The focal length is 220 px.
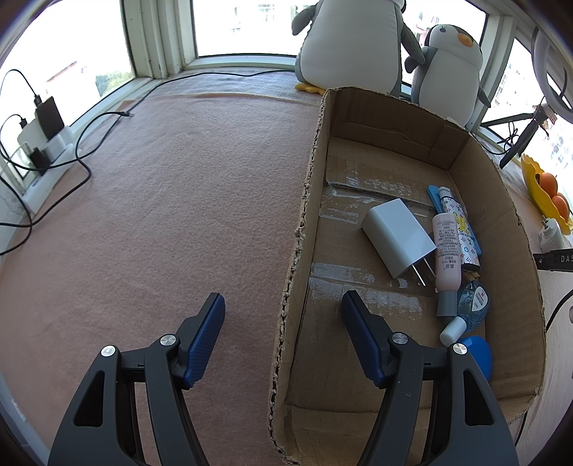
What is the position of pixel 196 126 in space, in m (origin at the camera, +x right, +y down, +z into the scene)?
(-0.105, -0.136, 0.229)

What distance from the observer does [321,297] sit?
12.7cm

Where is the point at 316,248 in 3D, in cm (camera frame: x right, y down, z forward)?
(2.2, 0.7, 14.5)

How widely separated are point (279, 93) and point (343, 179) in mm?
215

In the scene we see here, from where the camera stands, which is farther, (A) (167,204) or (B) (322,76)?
(B) (322,76)

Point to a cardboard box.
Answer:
(519, 229)

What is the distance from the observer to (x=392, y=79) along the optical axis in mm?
247

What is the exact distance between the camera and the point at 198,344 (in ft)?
0.249

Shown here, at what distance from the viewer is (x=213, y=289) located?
13.1cm

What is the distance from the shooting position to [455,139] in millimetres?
167

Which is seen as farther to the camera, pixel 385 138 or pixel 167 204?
pixel 385 138

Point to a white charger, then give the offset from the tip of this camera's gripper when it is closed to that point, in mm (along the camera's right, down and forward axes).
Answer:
(398,233), offset (74, -38, -4)

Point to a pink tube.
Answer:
[447, 247]

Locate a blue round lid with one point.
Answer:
(476, 355)

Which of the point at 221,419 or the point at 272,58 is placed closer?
the point at 221,419

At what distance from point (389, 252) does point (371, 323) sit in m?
0.060

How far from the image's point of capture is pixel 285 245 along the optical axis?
0.149 m

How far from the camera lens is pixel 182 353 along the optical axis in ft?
0.223

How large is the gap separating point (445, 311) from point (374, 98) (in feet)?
0.638

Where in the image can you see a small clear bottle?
(472, 304)

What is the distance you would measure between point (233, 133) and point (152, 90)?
1.009 feet

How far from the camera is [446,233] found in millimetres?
120

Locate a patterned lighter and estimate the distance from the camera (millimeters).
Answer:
[460,229], 131 millimeters
